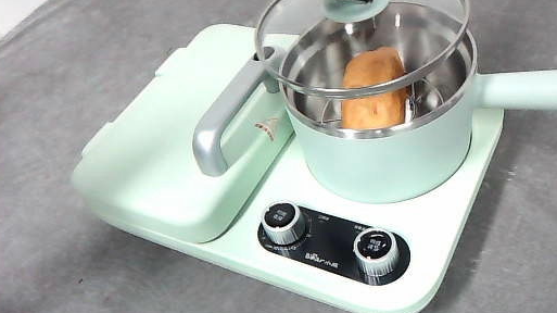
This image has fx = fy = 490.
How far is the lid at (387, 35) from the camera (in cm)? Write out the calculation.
True size: about 15.9 cm
Endpoints: (255, 35), (463, 35)
Size in the image = 463 - 255 = 208 px
Distance from the camera = focal length * true size / size in the image = 490 * 15.9 / 208 = 37.5 cm
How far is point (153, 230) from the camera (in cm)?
43.8
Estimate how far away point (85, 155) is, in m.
0.47
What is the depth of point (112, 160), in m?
0.46
